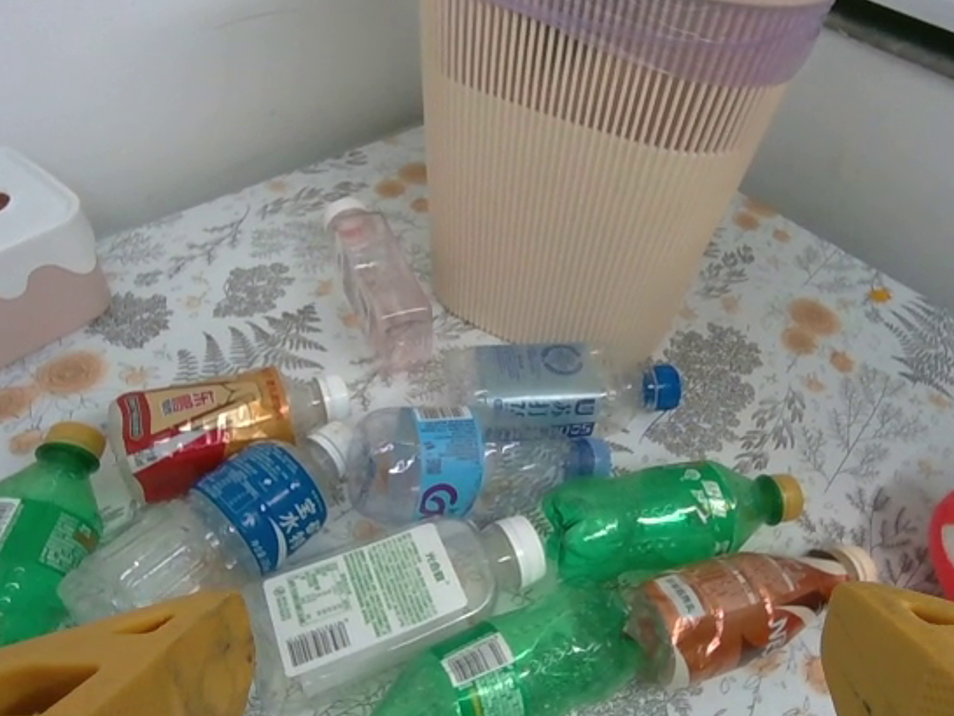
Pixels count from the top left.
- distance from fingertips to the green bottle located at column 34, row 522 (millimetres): 346
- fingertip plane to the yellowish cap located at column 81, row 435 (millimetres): 263
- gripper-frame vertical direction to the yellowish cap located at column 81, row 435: down
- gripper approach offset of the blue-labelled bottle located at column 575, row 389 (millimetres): 329
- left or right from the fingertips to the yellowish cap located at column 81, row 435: left
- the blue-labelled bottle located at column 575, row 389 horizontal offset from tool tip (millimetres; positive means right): 28
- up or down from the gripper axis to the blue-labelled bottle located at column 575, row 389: down
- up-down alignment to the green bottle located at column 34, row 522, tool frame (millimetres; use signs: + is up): -143
